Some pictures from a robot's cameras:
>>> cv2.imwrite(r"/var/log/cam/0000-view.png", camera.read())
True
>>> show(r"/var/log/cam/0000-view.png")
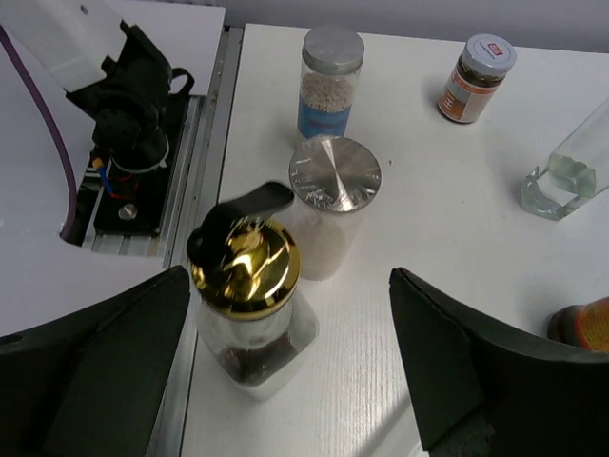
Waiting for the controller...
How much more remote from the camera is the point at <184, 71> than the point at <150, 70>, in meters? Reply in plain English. Just about 0.103 meters.
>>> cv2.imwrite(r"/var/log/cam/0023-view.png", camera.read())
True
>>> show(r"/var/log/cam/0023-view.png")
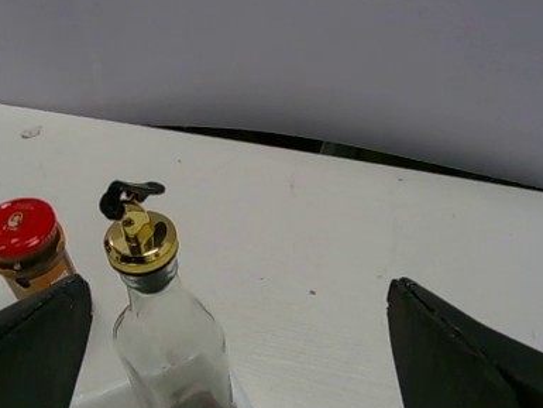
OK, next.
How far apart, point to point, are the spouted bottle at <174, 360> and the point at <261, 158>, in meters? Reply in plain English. I'd say 0.435 meters.
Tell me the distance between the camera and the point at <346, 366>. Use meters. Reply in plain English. About 0.506 meters.
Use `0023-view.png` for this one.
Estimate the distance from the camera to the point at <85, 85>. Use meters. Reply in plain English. I'd say 0.784 meters.
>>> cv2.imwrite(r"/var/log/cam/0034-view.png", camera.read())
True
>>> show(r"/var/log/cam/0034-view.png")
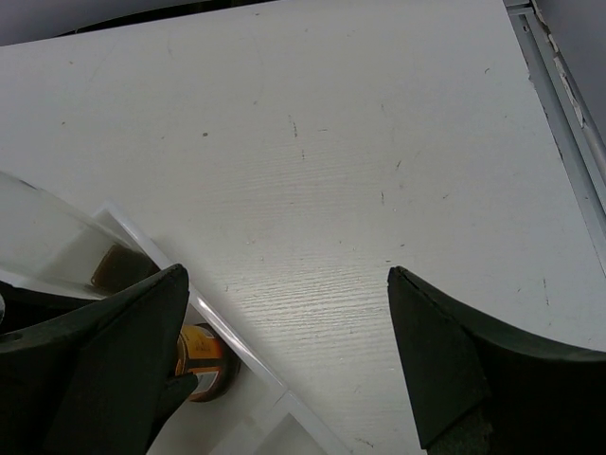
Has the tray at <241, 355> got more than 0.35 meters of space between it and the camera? no
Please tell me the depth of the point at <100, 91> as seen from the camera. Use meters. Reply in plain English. 0.506 meters, roughly.
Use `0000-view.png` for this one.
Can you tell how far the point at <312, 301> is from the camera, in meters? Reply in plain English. The depth is 0.387 meters.
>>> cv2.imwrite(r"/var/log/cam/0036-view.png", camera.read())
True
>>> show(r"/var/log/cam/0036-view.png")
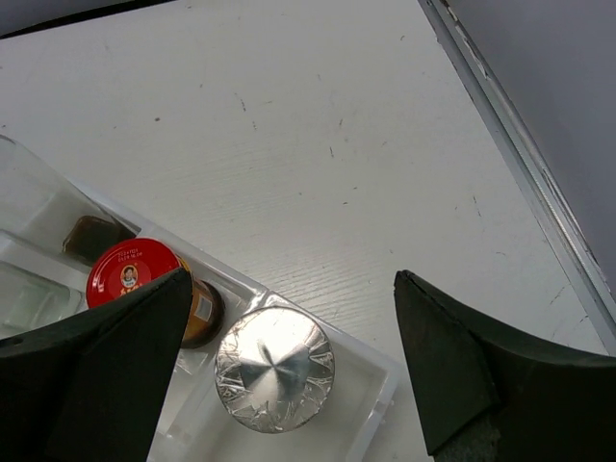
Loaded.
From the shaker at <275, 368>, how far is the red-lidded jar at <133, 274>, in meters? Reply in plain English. I get 0.120 meters.
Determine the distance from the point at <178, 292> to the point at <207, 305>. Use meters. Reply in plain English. roughly 0.199 meters
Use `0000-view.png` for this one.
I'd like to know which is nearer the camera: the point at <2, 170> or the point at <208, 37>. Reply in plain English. The point at <2, 170>, I think.
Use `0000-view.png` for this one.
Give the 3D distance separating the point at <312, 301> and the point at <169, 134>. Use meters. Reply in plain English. They're about 0.271 meters apart.
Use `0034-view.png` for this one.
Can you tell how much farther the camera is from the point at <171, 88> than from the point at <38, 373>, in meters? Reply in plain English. Approximately 0.424 meters.
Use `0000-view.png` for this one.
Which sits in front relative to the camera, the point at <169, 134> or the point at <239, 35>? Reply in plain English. The point at <169, 134> is nearer.
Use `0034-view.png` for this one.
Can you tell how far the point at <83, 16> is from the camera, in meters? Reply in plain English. Approximately 0.574 meters.
